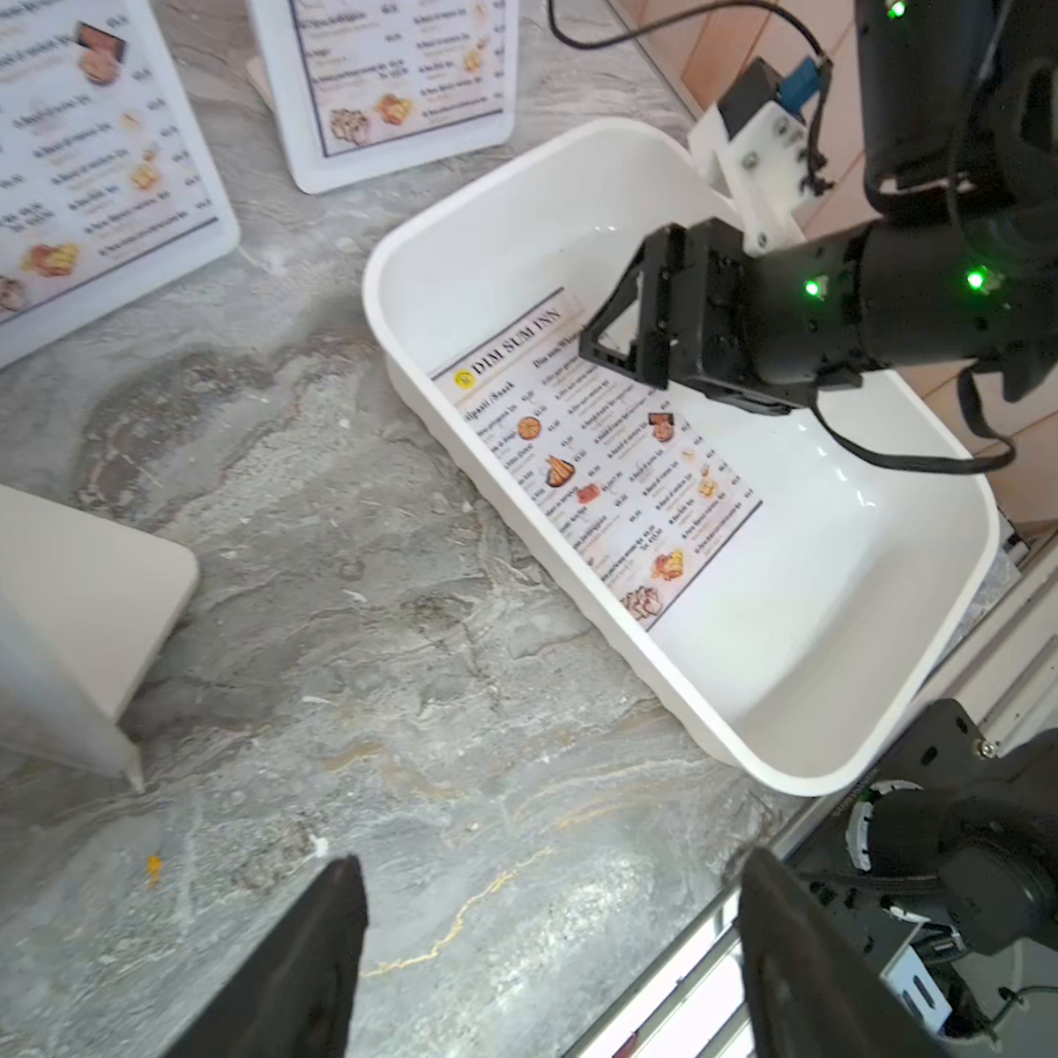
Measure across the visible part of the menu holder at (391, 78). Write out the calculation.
True span ≈ 16.3 cm
Opposite edges: (270, 96), (515, 96)
Apparent span = 515 − 270 = 245 px
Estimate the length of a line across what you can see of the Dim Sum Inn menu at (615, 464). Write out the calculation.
True span ≈ 19.4 cm
Opposite edges: (501, 331), (705, 568)
Apparent span = √((705 − 501)² + (568 − 331)²) = 313 px
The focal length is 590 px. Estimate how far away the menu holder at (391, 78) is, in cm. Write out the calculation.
Depth = focal length × true span ÷ apparent span = 590 × 16.3 ÷ 245 = 39.3 cm
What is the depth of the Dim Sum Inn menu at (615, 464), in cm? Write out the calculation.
Depth = focal length × true span ÷ apparent span = 590 × 19.4 ÷ 313 = 36.6 cm
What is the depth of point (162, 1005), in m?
0.256
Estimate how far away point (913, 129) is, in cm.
20.0
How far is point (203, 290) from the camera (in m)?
0.351
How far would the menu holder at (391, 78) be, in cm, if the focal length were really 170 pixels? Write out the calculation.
Depth = focal length × true span ÷ apparent span = 170 × 16.3 ÷ 245 = 11.3 cm
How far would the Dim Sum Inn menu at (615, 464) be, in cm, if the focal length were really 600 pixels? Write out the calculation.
Depth = focal length × true span ÷ apparent span = 600 × 19.4 ÷ 313 = 37.2 cm
